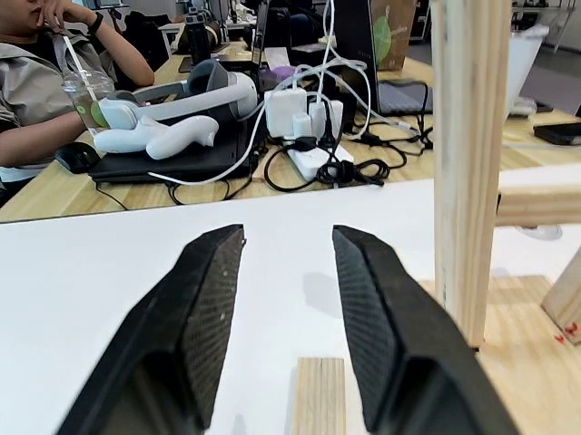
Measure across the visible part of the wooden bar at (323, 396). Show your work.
True size ≈ 3.2 cm
Endpoints: (297, 396), (344, 396)
Size in pixels = 344 - 297 = 47 px
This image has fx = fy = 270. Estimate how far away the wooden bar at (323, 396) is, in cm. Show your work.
Distance from the camera = focal length · true size / size in pixels = 270 · 3.2 / 47 = 18.4 cm
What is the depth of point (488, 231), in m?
0.162
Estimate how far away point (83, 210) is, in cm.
40.3
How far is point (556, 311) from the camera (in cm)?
21.8
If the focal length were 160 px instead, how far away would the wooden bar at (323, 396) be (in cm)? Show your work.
Distance from the camera = focal length · true size / size in pixels = 160 · 3.2 / 47 = 10.9 cm
